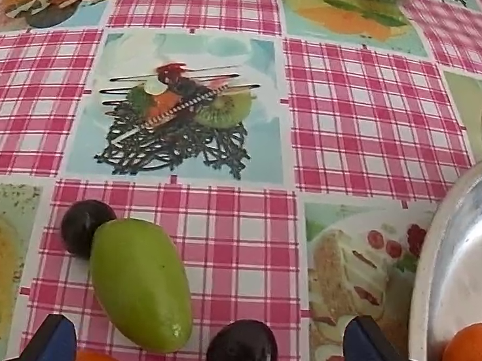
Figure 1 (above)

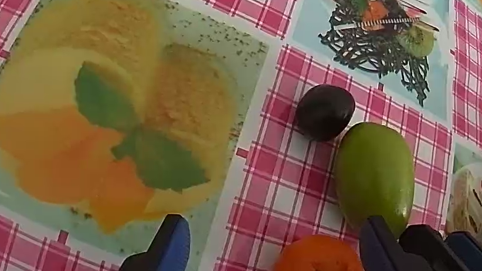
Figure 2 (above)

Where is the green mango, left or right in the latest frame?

right

